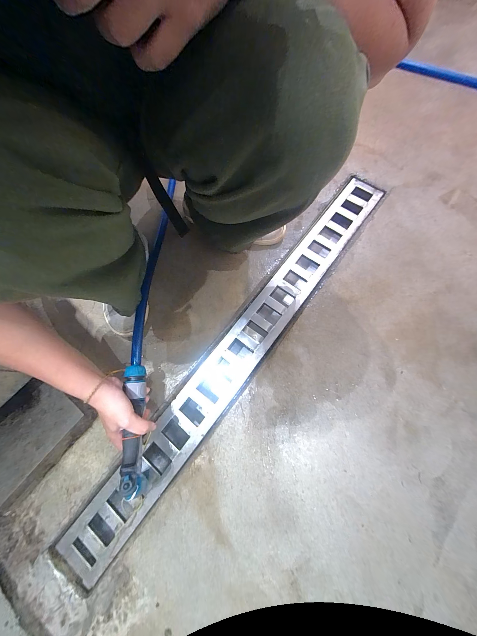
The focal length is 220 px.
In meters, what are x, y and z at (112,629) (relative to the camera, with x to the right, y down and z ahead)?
(-0.185, 0.457, 0.319)

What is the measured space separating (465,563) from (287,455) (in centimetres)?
28.6

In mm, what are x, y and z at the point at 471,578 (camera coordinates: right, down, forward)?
(341, 380, 318)

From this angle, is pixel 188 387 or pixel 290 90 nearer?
pixel 290 90

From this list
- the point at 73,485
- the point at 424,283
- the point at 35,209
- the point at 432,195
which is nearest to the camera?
the point at 35,209

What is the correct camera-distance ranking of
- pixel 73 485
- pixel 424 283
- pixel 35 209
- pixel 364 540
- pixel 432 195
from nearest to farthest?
pixel 35 209, pixel 364 540, pixel 73 485, pixel 424 283, pixel 432 195

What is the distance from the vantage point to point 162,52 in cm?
14.5

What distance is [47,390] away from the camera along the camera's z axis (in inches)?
16.26

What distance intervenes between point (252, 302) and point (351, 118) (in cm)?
34.7

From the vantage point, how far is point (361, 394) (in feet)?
1.322

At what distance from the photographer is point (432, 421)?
382 mm

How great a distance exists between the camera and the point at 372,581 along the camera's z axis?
32.3cm

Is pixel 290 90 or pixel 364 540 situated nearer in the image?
pixel 290 90

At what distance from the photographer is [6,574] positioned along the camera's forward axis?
0.341 meters

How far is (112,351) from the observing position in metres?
0.451

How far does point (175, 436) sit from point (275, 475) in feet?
0.629

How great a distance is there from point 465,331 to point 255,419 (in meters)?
0.453

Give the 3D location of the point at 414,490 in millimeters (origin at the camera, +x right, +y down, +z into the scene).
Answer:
(288, 283, 357)

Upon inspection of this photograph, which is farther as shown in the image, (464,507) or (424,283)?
(424,283)

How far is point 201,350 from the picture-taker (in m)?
0.450

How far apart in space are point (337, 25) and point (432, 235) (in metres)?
0.542

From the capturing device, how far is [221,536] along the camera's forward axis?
1.147ft

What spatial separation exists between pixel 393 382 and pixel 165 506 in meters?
0.460
